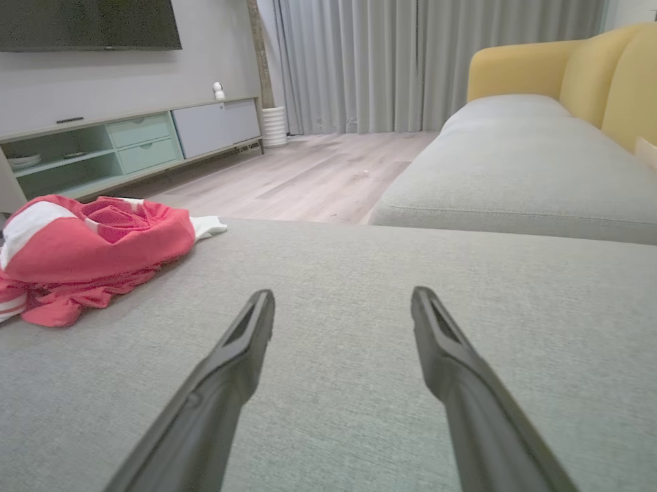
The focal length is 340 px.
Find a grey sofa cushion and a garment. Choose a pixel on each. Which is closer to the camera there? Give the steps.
Grey sofa cushion: at (622, 332), depth ~ 23.4 cm
Garment: at (84, 250), depth ~ 31.7 cm
Compare the depths: 23.4 < 31.7
Closer to the camera: grey sofa cushion
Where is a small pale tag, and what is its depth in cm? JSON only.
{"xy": [653, 156], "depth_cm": 77.0}
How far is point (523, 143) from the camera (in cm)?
85.8
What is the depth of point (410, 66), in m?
3.40
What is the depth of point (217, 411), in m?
0.07
